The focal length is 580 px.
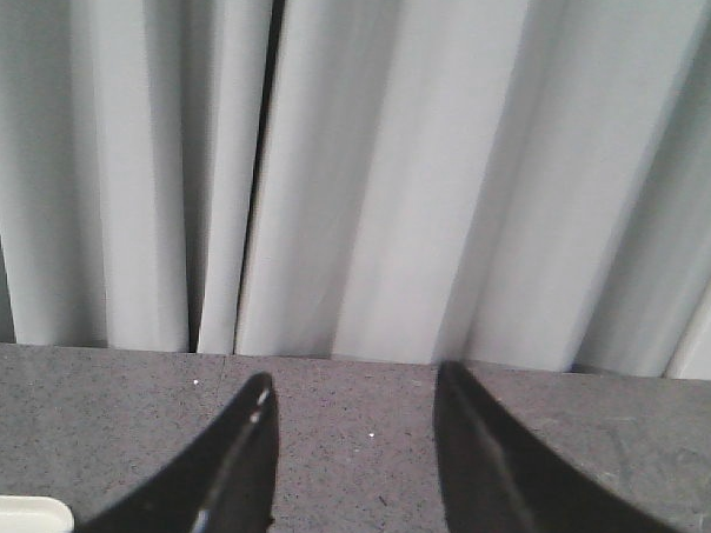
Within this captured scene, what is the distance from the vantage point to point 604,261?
0.655 m

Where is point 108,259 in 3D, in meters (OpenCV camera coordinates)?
(-0.263, -0.008, 0.619)

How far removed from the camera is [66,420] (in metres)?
0.565

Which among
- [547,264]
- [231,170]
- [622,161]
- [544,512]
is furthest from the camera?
[547,264]

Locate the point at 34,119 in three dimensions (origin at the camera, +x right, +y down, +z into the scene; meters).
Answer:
(-0.300, -0.138, 0.541)

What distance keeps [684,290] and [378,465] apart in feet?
1.342

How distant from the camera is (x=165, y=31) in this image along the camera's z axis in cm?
49.8

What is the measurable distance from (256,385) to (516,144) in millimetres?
541

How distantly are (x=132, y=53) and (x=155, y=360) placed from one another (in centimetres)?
32.8

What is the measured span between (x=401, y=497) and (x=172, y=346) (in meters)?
0.307

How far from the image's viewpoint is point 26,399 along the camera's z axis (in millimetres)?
582

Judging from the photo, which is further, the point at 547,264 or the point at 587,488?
the point at 547,264

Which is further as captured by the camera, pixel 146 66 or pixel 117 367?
pixel 117 367

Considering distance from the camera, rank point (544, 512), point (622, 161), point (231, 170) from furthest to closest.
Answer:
point (622, 161) → point (231, 170) → point (544, 512)

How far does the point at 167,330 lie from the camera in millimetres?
653

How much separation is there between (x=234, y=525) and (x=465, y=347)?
0.688m

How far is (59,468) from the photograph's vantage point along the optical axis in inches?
20.41

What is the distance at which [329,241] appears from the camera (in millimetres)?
648

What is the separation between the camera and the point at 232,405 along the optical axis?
9.6 centimetres

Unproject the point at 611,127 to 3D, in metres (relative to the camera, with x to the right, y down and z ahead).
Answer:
(0.258, -0.140, 0.588)

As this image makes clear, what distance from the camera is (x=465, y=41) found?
1.738 feet

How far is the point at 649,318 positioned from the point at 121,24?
25.75 inches

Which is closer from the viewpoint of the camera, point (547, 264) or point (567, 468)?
point (567, 468)
